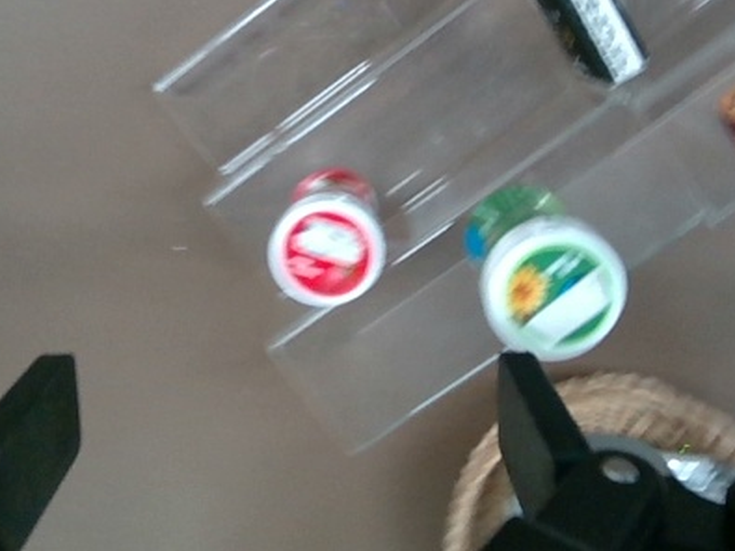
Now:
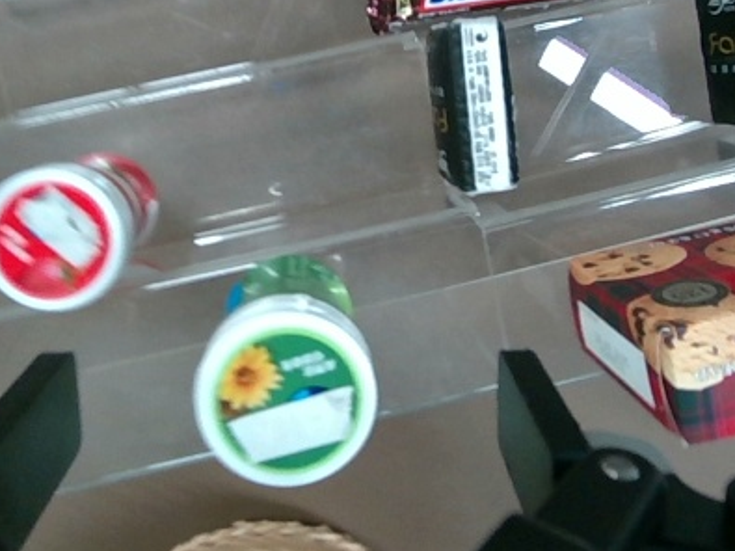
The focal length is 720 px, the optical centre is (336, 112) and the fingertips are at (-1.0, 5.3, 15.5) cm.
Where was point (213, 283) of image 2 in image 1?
[446, 235]
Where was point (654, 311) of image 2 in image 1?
out of view
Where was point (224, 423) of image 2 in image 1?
[521, 328]
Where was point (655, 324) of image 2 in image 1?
out of view
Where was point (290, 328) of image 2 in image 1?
[539, 247]
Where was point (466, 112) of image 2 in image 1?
[583, 27]
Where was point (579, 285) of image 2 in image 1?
[733, 125]
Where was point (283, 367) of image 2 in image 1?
[547, 274]
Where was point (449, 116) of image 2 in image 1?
[571, 34]
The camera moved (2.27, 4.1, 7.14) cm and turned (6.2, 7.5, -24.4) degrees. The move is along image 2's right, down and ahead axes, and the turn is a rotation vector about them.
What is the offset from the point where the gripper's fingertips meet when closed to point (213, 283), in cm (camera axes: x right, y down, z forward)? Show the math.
Same point in image 1: (446, 235)
Lens distortion: small
Corrected for the turn = (446, 235) rotated by (-6.2, -7.5, 24.4) degrees = (277, 329)
Disparity in x = 277 - 213 = 64 px
Pixels from centre = 277 - 336 = -59 px
Depth = (focal length · move right - pixels from centre · move ahead) / disparity = (720 · 2.27 - (-59) · 7.14) / 64 = (1634.4 - (-421.26)) / 64 = 2055.66 / 64 = 32.1 cm
Right of the camera = (x - centre x) · depth / focal length = (213 - 336) · 32.1 / 720 = -5.5 cm
Down from the camera = (y - centre y) · depth / focal length = (283 - 112) · 32.1 / 720 = 7.6 cm
Offset = (right, down, depth) - fingertips = (-5.5, 7.6, 32.1) - (-1.0, 5.3, 15.5) = (-4.5, 2.3, 16.6) cm
If I closed now, would that point be between the fingertips? no
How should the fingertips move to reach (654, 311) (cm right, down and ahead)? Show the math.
Same point in image 1: out of view, so can't triangulate
Depth by eye ≈ 23.5 cm
Right of the camera ≈ 10.5 cm
Down from the camera ≈ 6.6 cm
Offset = (right, down, depth) - fingertips = (10.5, 6.6, 23.5) - (-1.0, 5.3, 15.5) = (11.5, 1.3, 8.0) cm
If I closed now, would that point be between the fingertips? no
